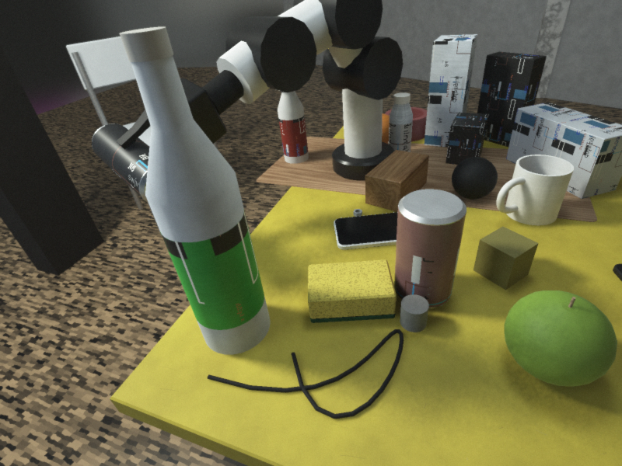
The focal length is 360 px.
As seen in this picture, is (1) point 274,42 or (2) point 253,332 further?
(1) point 274,42

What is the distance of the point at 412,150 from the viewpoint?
0.77 metres

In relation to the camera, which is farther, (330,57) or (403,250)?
(330,57)

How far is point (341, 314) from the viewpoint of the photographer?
0.40 metres

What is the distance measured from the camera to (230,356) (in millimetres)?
386

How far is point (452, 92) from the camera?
69.8cm

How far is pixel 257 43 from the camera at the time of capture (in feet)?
1.52

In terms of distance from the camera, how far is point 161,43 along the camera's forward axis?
0.24 metres

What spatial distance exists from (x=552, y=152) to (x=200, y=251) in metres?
0.58

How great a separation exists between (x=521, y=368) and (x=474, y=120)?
473 millimetres

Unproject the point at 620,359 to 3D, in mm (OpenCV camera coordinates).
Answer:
(289, 119, 340)

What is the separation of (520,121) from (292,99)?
41.3 centimetres

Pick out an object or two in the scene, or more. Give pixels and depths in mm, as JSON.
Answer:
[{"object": "bottle", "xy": [400, 123], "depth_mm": 691}, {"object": "cylinder", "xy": [414, 313], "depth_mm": 373}, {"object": "box", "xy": [508, 91], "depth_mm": 693}]

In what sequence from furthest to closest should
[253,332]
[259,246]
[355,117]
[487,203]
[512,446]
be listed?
[355,117] > [487,203] > [259,246] > [253,332] > [512,446]

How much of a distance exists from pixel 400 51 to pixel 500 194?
28.2 centimetres

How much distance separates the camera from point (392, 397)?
13.06 inches

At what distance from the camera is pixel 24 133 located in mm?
1434

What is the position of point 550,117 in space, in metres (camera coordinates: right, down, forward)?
(0.387, -0.186, 0.586)
